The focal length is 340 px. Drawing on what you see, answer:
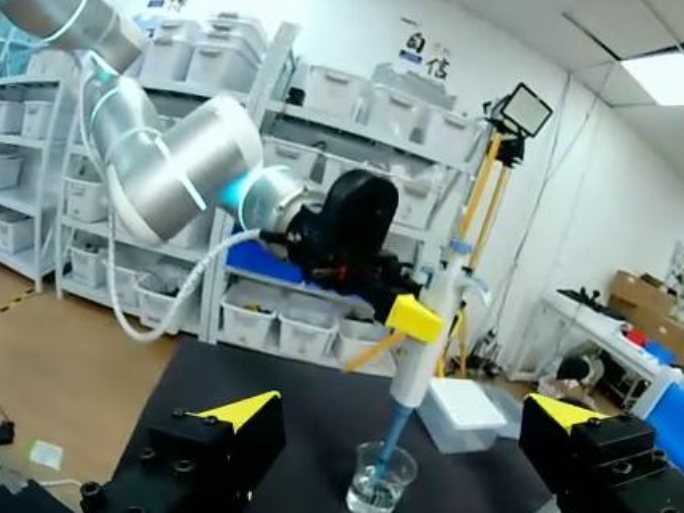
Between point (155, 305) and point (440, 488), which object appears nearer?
point (440, 488)

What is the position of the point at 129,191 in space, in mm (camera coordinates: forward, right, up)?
(283, -214, 66)

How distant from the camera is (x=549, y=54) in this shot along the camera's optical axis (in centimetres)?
194.1

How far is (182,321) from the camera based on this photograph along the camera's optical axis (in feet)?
5.732

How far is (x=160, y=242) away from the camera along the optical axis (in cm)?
32.6

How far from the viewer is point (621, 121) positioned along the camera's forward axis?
2.158m

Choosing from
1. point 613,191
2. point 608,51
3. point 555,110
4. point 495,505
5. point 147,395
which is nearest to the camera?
point 495,505

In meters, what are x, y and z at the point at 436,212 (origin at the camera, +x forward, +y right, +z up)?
(2.086, 0.595, 0.287)

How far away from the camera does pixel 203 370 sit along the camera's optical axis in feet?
1.633

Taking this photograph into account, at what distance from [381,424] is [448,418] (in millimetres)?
109

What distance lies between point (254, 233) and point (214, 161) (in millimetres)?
86

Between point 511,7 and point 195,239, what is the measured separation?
2474mm

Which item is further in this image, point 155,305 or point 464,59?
point 464,59

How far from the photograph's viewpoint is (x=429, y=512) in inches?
12.49

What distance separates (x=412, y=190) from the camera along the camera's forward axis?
160.3 centimetres

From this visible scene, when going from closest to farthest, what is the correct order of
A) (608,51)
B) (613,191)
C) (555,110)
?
1. (608,51)
2. (555,110)
3. (613,191)

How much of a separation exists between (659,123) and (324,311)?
3.292 metres

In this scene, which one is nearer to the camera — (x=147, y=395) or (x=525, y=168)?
(x=147, y=395)

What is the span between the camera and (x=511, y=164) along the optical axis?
173.9cm

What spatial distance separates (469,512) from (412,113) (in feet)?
5.502

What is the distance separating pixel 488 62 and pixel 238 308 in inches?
91.72

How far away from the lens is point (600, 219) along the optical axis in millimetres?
2369

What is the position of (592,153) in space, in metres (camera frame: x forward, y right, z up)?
(2.224, 2.102, 0.956)
